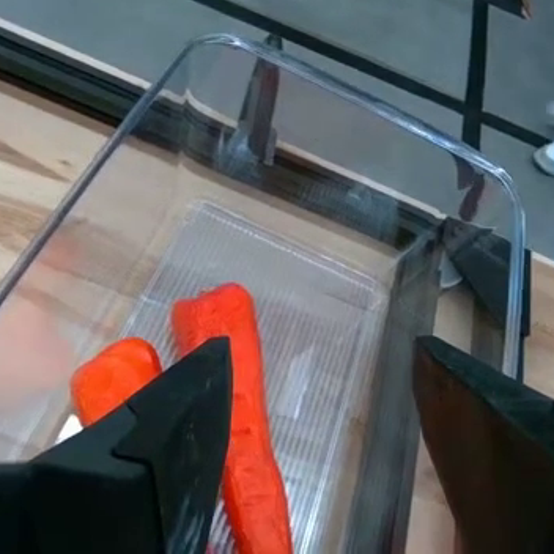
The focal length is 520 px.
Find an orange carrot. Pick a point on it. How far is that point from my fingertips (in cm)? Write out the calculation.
Where the fingertips would meet: at (324, 361), depth: about 10.9 cm
Orange carrot: at (114, 375), depth: about 19.5 cm
Ahead = object depth - fingertip depth = 19.5 - 10.9 = 8.6 cm
Right of the fingertips: about -7.2 cm
Down from the fingertips: about 2.0 cm
Straight-line distance = sqrt(ahead^2 + right^2 + down^2) = sqrt(8.6^2 + (-7.2)^2 + 2.0^2) = 11.4 cm
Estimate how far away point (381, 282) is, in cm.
29.9
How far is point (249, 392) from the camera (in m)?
0.219
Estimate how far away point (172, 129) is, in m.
0.230
